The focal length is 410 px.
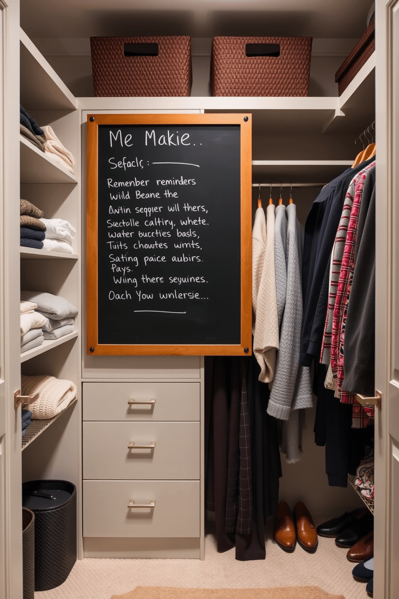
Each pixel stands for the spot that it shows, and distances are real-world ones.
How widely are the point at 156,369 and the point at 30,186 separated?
38.8 inches

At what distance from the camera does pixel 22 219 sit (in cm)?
134

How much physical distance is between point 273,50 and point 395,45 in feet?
2.89

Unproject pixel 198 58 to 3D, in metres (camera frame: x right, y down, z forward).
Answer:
(-0.01, -1.22, 2.06)

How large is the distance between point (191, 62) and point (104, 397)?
1.67 metres

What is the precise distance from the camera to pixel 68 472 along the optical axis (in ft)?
5.95

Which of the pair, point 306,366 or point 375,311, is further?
point 306,366

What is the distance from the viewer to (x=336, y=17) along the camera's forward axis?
185cm

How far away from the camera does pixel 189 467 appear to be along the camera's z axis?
5.93ft

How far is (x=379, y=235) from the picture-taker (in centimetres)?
108

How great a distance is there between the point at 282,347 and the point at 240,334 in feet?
0.62

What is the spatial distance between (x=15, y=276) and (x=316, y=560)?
174 centimetres

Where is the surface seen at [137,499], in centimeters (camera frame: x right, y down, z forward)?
(-28, 89, 181)

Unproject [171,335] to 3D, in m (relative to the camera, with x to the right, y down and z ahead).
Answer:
(-0.12, 0.16, 1.77)

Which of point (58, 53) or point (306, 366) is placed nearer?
point (306, 366)

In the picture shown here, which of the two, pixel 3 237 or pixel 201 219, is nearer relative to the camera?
pixel 3 237

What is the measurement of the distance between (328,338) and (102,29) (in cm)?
178

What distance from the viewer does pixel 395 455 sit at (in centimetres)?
102

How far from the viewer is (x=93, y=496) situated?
1.81 meters

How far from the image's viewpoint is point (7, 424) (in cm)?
109

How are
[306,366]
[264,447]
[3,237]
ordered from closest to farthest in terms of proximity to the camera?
[3,237], [306,366], [264,447]

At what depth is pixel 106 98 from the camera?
1.76 metres

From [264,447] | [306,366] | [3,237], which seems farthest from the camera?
[264,447]
